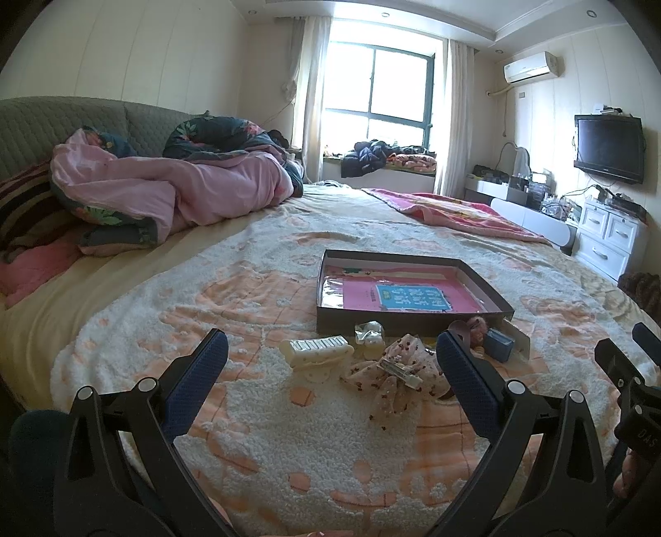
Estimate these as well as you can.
Q: Compute the depth of the fluffy peach-and-white bedspread at (289, 433) in camera coordinates. Tell me briefly.
A: 17.6 cm.
Q: Tell me which of point (187, 204) and the shallow dark cardboard box at (413, 321) is more distant from the lens. Tell me briefly.
A: Point (187, 204) is the farther one.
Q: Let me know the depth of point (465, 77). Tell me briefly.
A: It's about 218.9 cm away.
Q: How much deeper does point (474, 208) sit in the image than point (473, 221)? Tell me briefly.
A: Around 52.8 cm deeper.
Q: Is the distance from the camera to point (461, 294) smaller than the distance from the camera to point (468, 156)? Reply YES or NO.
A: YES
